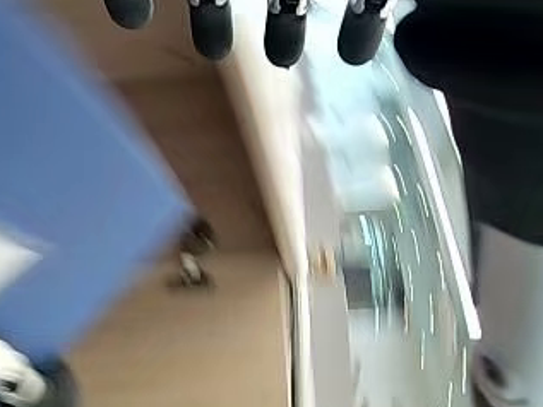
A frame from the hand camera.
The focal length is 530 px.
I want to know how far the spot at pixel (19, 105) is from the camera.
19 centimetres
The spot at pixel (480, 260) closer than 20 centimetres to the lens? Write 1 for yes and 0 for no.
1
Answer this for the image: the spot at pixel (523, 344) closer to the camera than the spot at pixel (492, 100)? Write 1 for yes and 0 for no.
0
